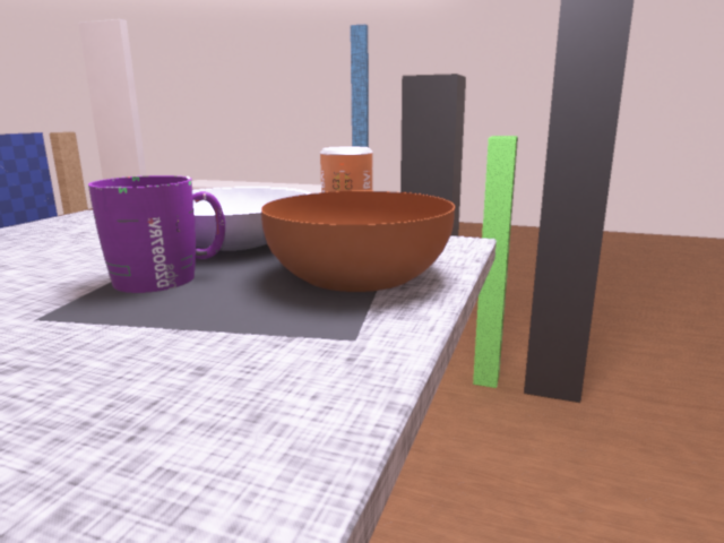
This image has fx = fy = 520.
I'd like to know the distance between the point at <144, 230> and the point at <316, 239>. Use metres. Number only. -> 0.165
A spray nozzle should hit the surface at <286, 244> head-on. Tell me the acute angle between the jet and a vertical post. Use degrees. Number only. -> 79
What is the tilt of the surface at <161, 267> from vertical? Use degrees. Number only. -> 7
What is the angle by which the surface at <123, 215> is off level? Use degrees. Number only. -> 88
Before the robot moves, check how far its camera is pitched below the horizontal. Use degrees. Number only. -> 17
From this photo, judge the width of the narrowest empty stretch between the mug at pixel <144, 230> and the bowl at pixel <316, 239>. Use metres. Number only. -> 0.041
